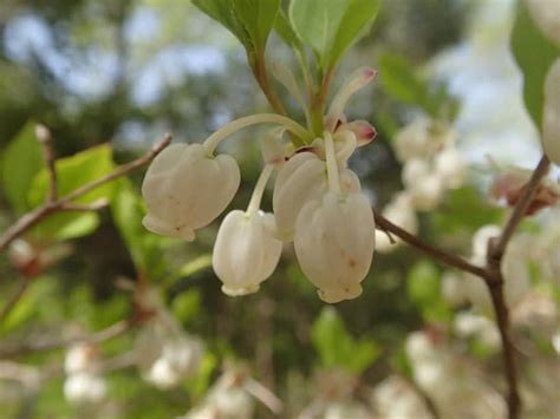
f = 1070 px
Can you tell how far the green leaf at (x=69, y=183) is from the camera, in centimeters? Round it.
16 cm
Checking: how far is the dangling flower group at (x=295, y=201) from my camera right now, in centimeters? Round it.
9 cm
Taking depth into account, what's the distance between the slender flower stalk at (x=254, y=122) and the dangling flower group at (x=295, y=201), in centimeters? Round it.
1 cm
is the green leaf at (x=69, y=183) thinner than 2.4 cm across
Yes
